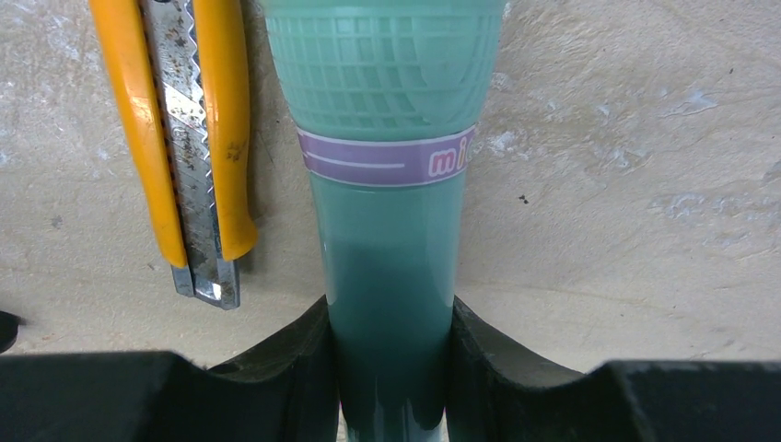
Query: If this photo were printed on thin paper, held up to a light and viewed from the back, on which side would the yellow utility knife near 189,138 be: left or right?
Result: right
Query: To bring the yellow utility knife near 189,138 toward the teal toy microphone near 387,239, should the gripper drag it rightward in the image?
Result: yes
Query: Sweeping your gaze up the frame from its lower edge, which would you notice first, the yellow utility knife near 189,138 or the teal toy microphone near 387,239?
Result: the teal toy microphone
